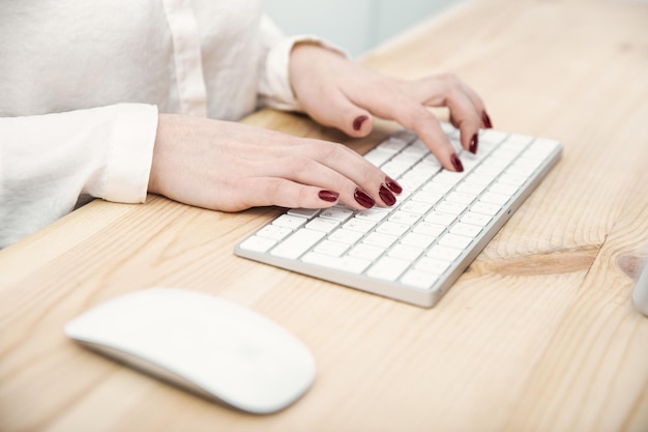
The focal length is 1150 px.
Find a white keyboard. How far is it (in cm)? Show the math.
Pixel: (415, 220)
Opposite edges: (238, 254), (558, 157)
Size in pixels = sqrt((558 - 238)^2 + (254 - 157)^2) = 334 px
Actual size: about 19.7 cm
Depth = focal length * actual size / size in pixels = 1150 * 19.7 / 334 = 67.8 cm
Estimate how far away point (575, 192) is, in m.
0.769
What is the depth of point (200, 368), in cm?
53.2
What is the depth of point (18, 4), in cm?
71.9
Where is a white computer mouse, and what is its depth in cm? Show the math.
Pixel: (202, 346)
Opposite edges: (74, 319), (314, 377)
Size in pixels = sqrt((314 - 74)^2 + (377 - 319)^2) = 247 px
Actual size: about 11.8 cm
Depth = focal length * actual size / size in pixels = 1150 * 11.8 / 247 = 54.9 cm
